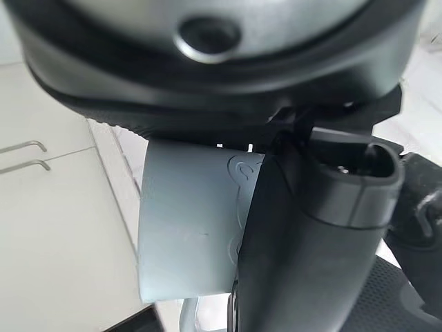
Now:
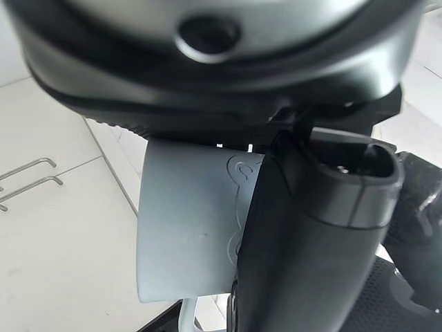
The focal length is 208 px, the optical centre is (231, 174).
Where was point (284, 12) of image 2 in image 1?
moved
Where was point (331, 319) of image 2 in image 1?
on the gripper
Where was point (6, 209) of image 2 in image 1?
out of view
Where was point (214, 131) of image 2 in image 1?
on the gripper
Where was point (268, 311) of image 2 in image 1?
on the gripper
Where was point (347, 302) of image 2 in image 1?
on the gripper
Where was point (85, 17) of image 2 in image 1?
on the gripper
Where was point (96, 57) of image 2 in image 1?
on the gripper
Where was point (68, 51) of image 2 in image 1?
on the gripper
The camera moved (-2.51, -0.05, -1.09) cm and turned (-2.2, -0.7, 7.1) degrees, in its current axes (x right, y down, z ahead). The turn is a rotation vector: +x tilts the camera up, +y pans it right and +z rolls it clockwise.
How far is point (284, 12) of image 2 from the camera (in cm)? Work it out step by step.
Match in image 1: it moved, so can't triangulate
Estimated depth ~ 4.2 cm
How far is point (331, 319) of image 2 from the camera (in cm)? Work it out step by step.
Match in image 1: it moves with the camera, so can't triangulate
Estimated depth ~ 6.5 cm
